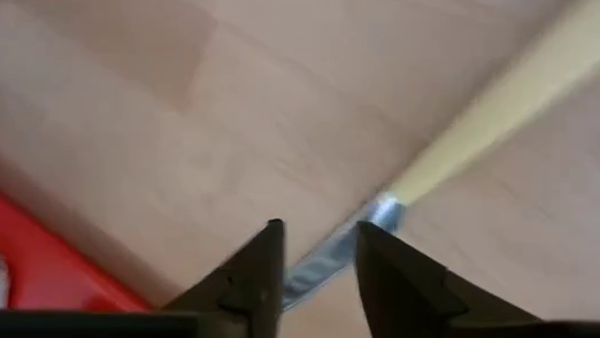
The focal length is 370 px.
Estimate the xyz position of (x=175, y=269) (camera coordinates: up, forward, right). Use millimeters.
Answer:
(-57, 204, -70)

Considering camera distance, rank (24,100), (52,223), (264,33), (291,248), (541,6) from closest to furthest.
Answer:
(541,6), (264,33), (291,248), (24,100), (52,223)

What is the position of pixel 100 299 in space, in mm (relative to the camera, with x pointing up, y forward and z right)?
(-83, 227, -127)

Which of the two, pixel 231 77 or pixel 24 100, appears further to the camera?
pixel 24 100

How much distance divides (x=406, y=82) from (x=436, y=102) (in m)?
0.014

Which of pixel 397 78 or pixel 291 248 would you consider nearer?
pixel 397 78

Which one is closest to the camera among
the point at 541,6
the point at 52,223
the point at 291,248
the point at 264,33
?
the point at 541,6

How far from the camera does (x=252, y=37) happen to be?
0.156 metres

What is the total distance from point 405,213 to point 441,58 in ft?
0.203

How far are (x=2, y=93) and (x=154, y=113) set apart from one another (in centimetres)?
10.6

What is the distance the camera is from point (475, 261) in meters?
0.154

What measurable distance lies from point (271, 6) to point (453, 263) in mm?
129

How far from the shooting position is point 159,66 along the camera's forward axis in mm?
172

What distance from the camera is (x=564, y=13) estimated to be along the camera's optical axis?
124 millimetres

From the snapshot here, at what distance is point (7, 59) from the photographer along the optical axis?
0.649 ft

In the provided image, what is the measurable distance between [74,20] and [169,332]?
0.196 m

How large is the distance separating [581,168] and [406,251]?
0.300 feet

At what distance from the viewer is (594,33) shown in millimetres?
121

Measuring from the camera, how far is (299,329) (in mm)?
190

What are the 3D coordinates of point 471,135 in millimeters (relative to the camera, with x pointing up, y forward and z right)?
(12, 141, 63)

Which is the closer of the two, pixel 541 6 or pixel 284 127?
pixel 541 6

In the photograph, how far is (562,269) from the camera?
14.5 centimetres

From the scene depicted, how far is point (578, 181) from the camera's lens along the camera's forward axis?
136 millimetres
